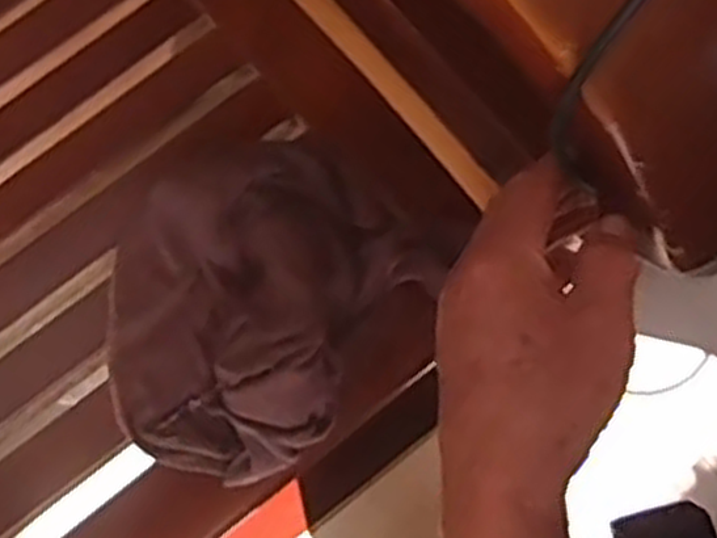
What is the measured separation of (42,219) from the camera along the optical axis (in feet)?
1.964

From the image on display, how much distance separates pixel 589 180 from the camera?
1.336 ft

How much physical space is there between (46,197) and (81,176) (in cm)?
2.5

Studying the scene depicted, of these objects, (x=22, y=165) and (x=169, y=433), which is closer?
(x=169, y=433)

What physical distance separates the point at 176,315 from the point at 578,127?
27.0cm

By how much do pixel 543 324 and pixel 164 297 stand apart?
0.274 m

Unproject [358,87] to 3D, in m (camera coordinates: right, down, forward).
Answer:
(0.000, -0.111, 0.611)

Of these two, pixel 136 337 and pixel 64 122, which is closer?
pixel 136 337

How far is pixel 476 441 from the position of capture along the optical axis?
346 mm

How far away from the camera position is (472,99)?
62.3 cm

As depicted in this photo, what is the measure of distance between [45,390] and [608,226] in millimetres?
337

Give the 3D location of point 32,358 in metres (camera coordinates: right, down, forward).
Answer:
(-0.189, 0.052, 0.572)

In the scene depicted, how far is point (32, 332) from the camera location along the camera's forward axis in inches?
22.71

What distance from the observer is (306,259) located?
548mm

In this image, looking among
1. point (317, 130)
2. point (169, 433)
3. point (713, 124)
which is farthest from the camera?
point (317, 130)

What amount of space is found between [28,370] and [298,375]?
0.169m

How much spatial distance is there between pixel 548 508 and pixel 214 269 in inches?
10.65

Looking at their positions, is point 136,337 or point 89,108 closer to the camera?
point 136,337

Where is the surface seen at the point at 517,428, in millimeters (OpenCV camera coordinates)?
(54, 54, 339)

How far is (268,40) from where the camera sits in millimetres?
620

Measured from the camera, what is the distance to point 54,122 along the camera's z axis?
2.061 feet

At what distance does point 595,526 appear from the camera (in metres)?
0.835

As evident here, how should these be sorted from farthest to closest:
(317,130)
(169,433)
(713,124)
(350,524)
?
1. (350,524)
2. (317,130)
3. (169,433)
4. (713,124)
